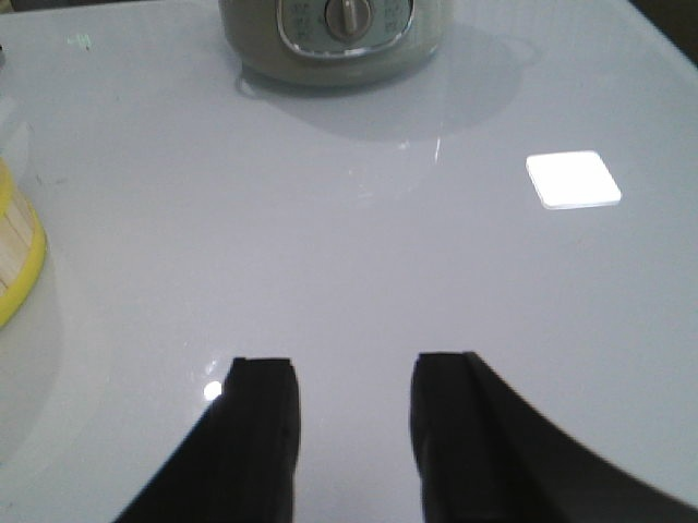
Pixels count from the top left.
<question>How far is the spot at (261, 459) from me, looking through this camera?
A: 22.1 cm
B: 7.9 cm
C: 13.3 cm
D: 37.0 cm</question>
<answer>B: 7.9 cm</answer>
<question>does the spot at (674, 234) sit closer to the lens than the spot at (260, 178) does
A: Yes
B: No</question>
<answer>A: Yes</answer>
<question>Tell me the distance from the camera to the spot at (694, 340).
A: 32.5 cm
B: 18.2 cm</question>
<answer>A: 32.5 cm</answer>
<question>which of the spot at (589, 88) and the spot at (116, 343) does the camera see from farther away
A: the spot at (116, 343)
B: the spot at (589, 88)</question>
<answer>B: the spot at (589, 88)</answer>
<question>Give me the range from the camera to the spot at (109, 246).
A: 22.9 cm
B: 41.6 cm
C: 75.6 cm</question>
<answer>B: 41.6 cm</answer>
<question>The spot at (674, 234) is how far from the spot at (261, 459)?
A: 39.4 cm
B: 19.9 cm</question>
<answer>A: 39.4 cm</answer>
